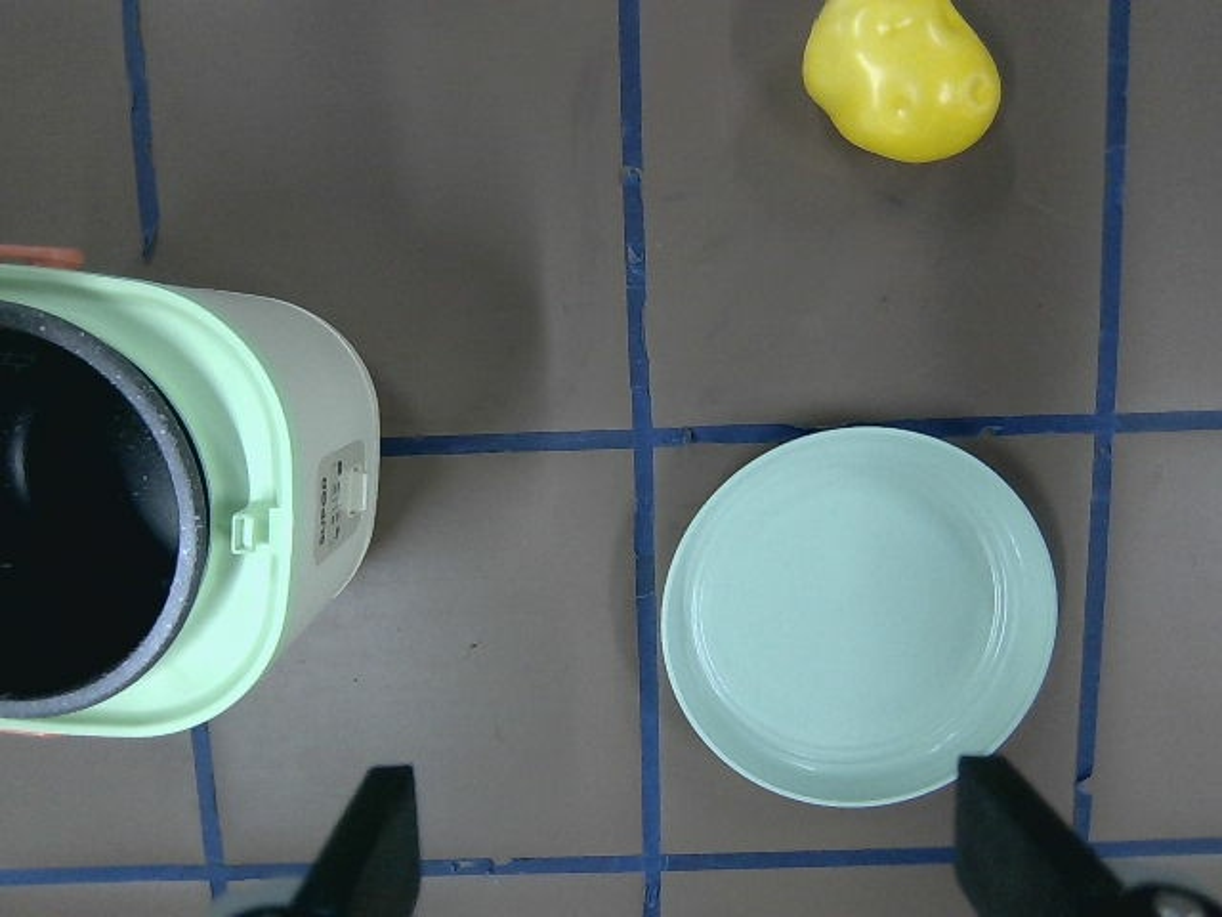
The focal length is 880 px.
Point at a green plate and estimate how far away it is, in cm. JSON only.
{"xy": [860, 606], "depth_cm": 46.4}
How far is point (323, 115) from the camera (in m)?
0.43
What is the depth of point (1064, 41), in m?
0.43
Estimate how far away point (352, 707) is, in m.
0.48
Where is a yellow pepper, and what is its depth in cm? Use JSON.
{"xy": [902, 75], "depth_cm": 38.6}
